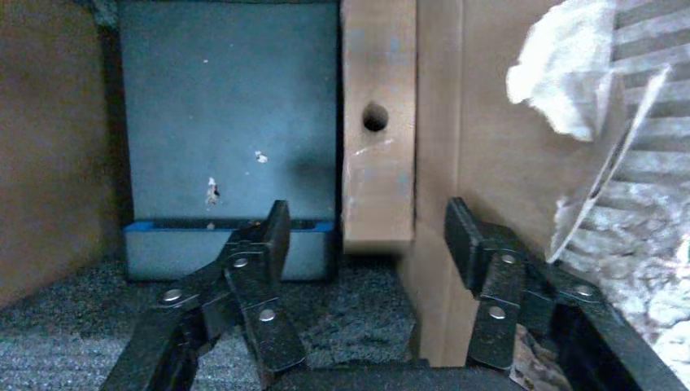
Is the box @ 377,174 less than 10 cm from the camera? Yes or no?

no

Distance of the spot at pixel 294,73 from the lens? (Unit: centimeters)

It's roughly 27.0 cm from the lens.

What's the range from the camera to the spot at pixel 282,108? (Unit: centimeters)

Around 27.4 cm.

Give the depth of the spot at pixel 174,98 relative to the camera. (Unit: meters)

I'd estimate 0.271 m.

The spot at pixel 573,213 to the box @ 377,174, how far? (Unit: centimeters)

Straight line: 14.1 cm.

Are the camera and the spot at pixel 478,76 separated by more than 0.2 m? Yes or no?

no

